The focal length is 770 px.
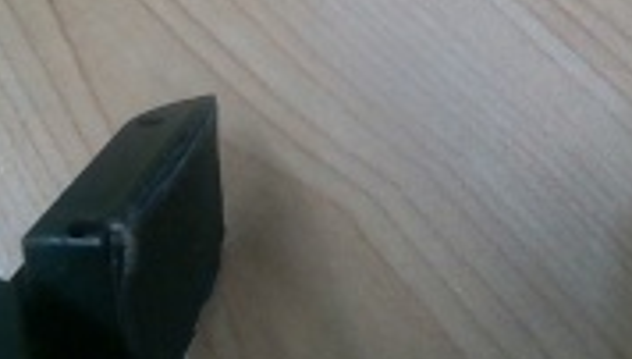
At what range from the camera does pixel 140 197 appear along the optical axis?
72mm

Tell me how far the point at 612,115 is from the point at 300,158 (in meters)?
0.047

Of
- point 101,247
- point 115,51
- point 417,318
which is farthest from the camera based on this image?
point 115,51

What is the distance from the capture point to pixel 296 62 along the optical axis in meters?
0.121

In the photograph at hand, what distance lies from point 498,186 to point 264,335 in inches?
1.52

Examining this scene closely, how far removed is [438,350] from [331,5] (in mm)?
58

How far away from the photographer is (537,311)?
10.2 cm

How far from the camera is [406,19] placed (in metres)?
0.123

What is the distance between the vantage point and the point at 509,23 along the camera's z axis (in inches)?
4.79

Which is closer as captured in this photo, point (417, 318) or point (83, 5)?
point (417, 318)

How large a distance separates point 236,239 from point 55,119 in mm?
35

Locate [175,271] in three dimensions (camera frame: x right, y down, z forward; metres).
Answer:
(-0.014, 0.009, 0.079)

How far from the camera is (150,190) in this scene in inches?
2.90

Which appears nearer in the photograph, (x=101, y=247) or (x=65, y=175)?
(x=101, y=247)

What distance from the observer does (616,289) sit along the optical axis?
0.336 ft

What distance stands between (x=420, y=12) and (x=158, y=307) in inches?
2.77

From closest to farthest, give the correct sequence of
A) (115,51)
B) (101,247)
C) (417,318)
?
(101,247) → (417,318) → (115,51)

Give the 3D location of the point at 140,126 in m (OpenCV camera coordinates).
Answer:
(-0.019, -0.006, 0.087)

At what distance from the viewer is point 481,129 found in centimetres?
11.4

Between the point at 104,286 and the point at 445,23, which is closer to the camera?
the point at 104,286

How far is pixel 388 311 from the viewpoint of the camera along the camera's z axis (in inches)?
4.07

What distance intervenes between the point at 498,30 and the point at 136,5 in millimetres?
59

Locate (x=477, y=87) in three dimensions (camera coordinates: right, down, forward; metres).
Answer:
(0.025, -0.014, 0.117)
